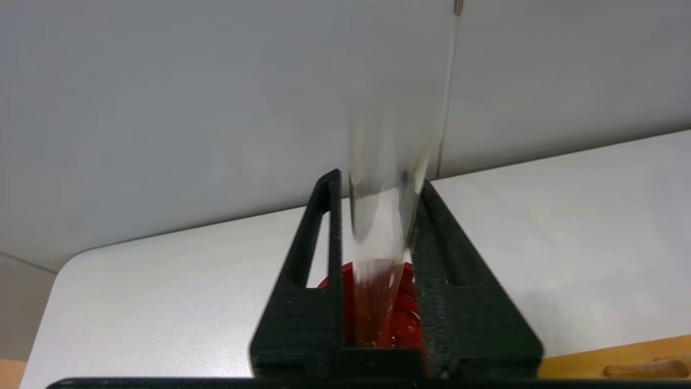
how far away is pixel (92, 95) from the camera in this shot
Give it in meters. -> 0.208
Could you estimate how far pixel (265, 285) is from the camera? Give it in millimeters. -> 301
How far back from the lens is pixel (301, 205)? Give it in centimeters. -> 34.2
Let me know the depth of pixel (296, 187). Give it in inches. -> 12.5
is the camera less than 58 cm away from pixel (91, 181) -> yes
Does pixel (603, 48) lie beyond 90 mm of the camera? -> yes
